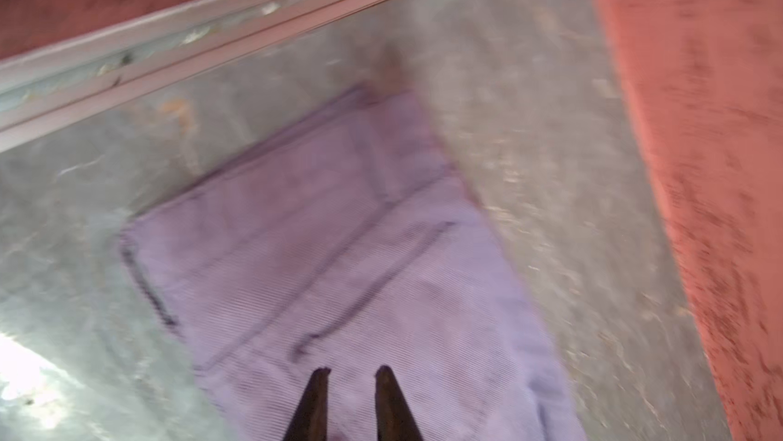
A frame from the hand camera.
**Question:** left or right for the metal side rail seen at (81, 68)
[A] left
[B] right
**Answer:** A

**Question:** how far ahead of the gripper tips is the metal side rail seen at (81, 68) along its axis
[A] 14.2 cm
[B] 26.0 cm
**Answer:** A

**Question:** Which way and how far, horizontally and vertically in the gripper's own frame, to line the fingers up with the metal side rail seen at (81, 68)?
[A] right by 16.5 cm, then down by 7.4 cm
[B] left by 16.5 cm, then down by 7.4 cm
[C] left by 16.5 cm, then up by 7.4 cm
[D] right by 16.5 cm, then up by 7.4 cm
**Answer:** C

